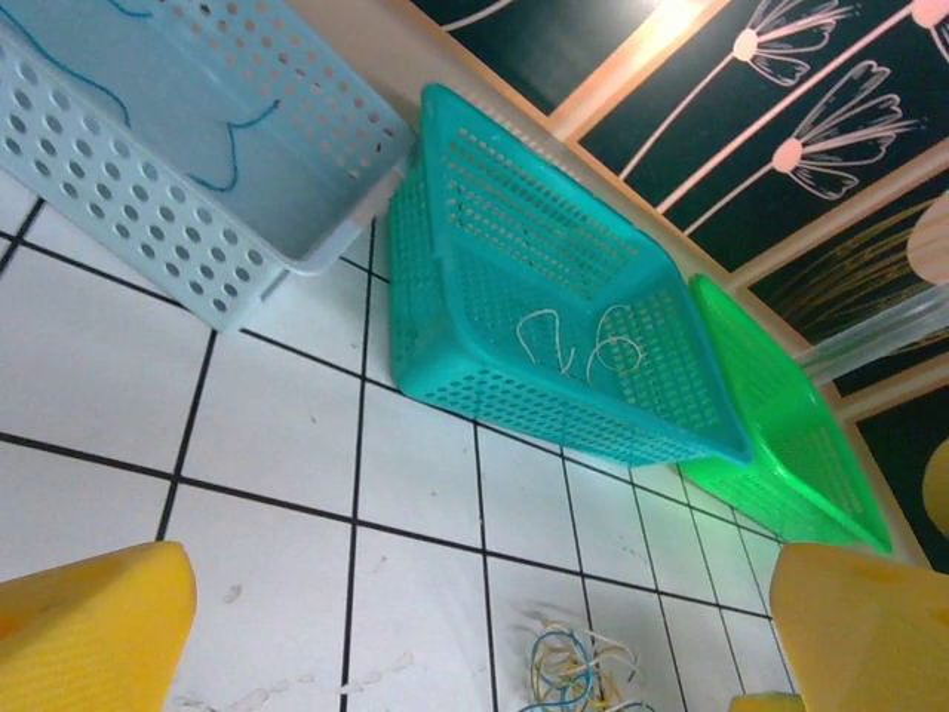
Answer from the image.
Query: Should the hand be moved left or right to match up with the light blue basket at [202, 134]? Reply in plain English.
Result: With the gripper as reference, the light blue basket at [202, 134] sits to the left.
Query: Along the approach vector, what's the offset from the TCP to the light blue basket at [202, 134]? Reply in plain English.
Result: The approach-axis offset between the TCP and the light blue basket at [202, 134] is 0.35 m.
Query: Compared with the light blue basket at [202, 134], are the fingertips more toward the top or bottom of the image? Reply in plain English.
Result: The fingertips are nearer the bottom of the image than the light blue basket at [202, 134].
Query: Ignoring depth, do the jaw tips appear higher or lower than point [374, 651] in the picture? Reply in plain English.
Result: The jaw tips are higher in the picture.
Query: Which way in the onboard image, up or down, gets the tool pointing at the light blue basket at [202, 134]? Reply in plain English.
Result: Aiming the end effector at the light blue basket at [202, 134] requires, in the camera image, a move up.
